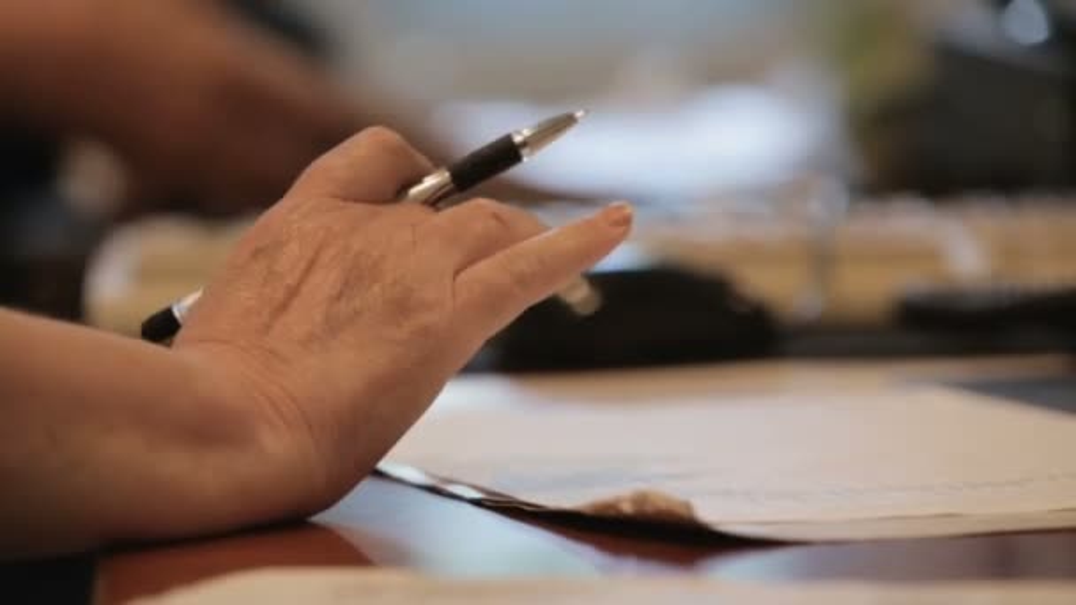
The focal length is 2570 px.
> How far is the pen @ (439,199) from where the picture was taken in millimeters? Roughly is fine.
Looks like 713 millimetres.
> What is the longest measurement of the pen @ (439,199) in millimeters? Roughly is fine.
137 millimetres end to end.
